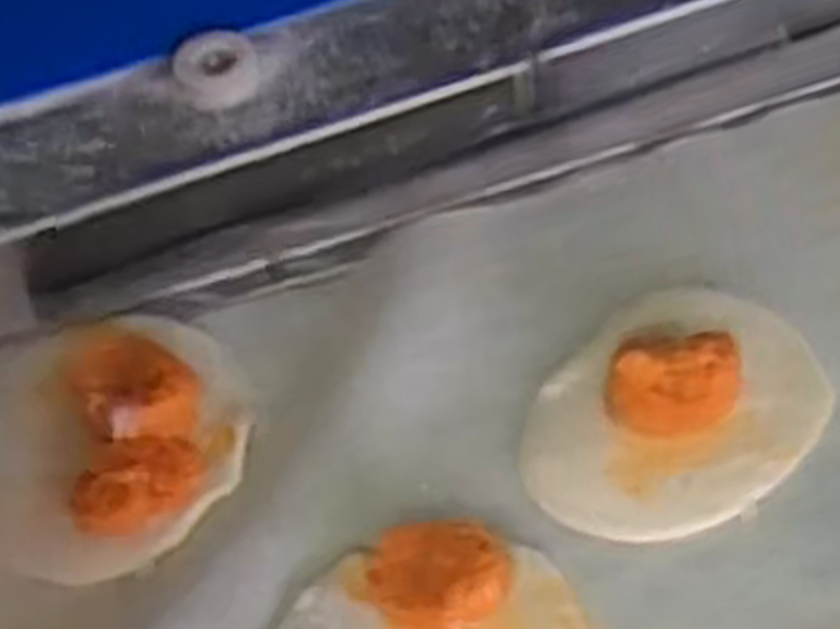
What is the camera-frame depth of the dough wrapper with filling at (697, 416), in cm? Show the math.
Edges: (561, 524), (783, 317)
Actual span across the view ≈ 10.1 cm
Span in the image = √((783 - 561)² + (524 - 317)²) = 304 px
Focal length ≈ 1430 px
Depth = focal length · actual span / span in the image = 1430 · 10.1 / 304 = 47.5 cm
